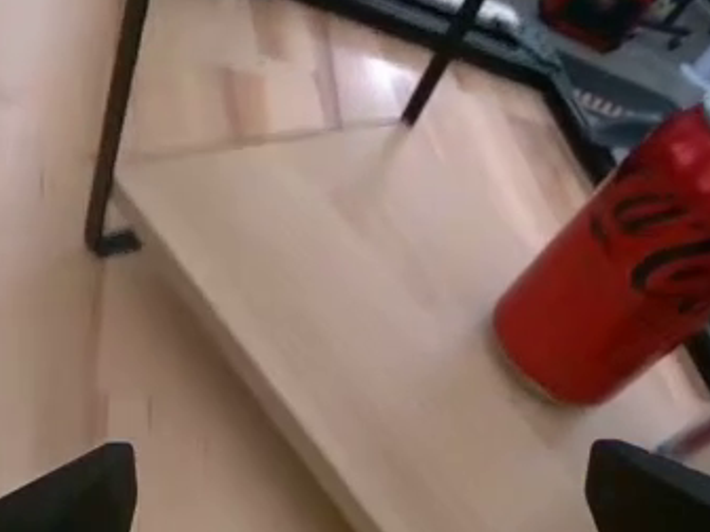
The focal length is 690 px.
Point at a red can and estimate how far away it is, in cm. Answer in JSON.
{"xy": [649, 250], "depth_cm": 24.6}
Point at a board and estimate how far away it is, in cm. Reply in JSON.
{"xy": [372, 326], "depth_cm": 28.2}
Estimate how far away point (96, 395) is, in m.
0.263
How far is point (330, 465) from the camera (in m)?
0.234
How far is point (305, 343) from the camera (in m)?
0.261
